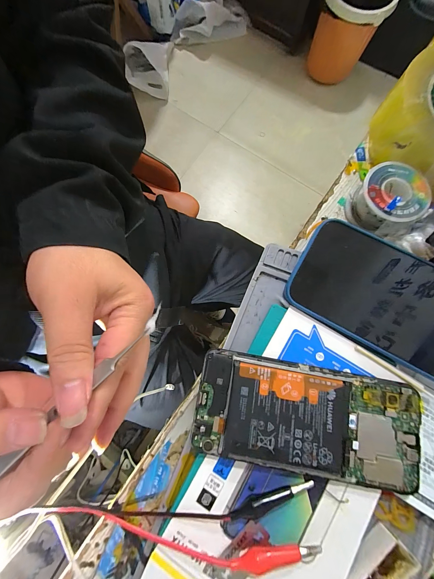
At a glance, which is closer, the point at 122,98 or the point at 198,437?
the point at 198,437

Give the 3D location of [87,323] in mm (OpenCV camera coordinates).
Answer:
(-76, 20, 139)

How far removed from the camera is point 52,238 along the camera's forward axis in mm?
141

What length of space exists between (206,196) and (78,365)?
3.326 feet

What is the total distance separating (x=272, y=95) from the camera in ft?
3.789

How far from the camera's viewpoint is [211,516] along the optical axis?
0.166 meters

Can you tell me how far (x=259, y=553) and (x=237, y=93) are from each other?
150.7 centimetres

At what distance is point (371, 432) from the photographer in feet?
0.578

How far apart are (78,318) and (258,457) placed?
151 millimetres

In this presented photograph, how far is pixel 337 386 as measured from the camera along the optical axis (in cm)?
17.9

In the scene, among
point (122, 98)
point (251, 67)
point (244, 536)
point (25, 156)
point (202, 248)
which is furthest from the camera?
point (251, 67)

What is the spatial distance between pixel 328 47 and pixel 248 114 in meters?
0.419

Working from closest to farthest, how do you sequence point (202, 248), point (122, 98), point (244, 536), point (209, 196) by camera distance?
point (244, 536)
point (122, 98)
point (202, 248)
point (209, 196)

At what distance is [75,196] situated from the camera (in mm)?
156

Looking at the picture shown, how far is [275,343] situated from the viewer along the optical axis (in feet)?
0.636

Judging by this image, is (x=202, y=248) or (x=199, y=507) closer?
(x=199, y=507)

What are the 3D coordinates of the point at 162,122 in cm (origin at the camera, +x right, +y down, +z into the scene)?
(-24.7, -75.6, 105.4)

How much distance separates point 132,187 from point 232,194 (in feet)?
3.056

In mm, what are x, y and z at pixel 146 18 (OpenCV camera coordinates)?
(-319, -1233, 1043)

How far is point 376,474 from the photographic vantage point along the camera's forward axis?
0.171m

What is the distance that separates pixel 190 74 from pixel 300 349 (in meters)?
1.484

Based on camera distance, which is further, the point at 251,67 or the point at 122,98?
the point at 251,67

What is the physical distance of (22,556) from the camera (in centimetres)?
31.9
